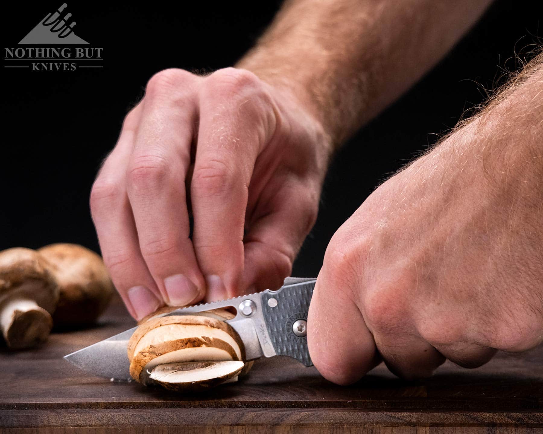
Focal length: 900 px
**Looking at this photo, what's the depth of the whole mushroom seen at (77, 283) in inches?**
20.8

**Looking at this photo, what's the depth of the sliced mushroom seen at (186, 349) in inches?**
14.7

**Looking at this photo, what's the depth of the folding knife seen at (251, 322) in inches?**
15.9

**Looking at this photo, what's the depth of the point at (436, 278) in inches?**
13.5

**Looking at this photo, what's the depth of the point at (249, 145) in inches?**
17.4

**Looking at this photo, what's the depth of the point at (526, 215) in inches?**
12.6

